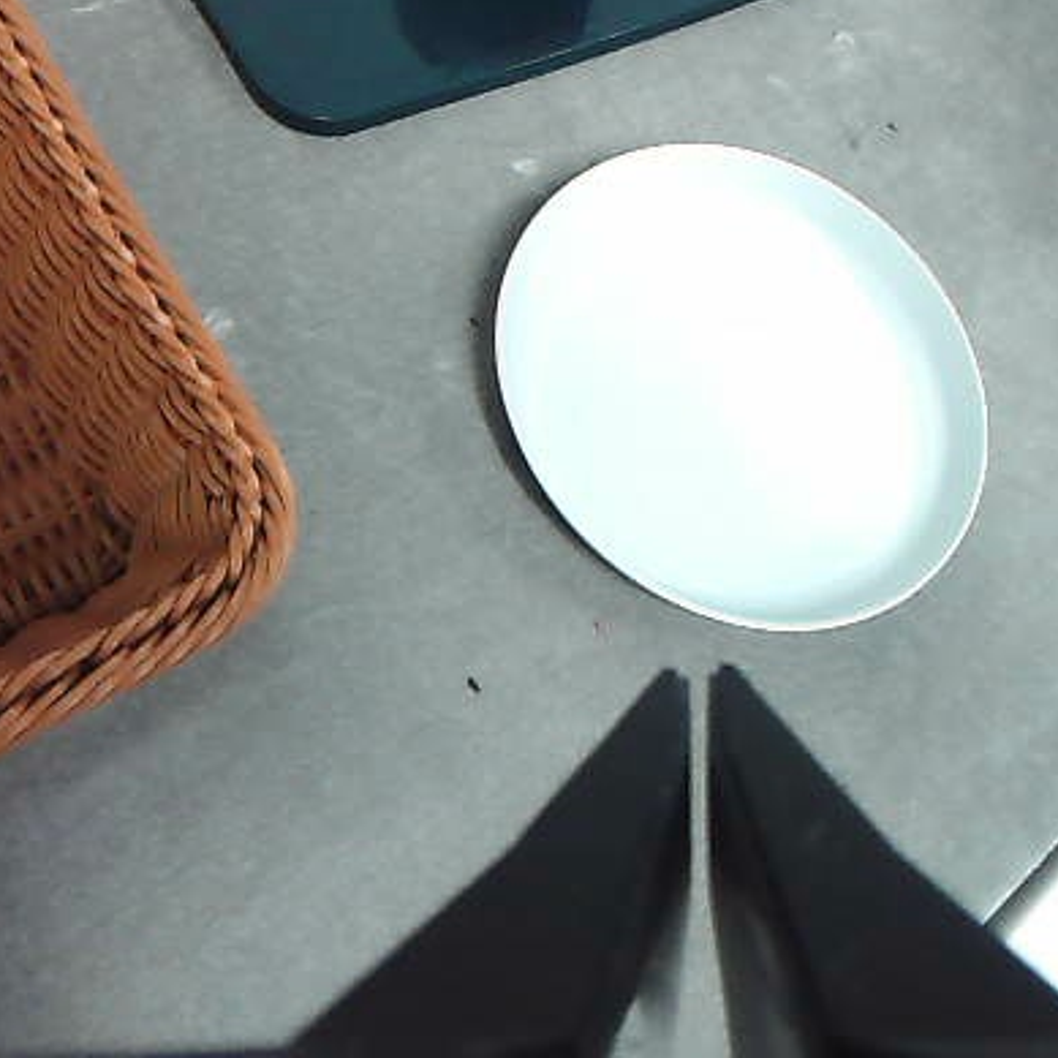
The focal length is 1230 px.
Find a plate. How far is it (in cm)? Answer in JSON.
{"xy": [743, 384], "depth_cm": 44.8}
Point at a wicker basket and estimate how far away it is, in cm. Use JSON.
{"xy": [55, 493], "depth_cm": 34.3}
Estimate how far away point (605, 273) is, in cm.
44.5
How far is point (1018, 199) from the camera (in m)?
0.549
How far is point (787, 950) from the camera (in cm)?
7.6
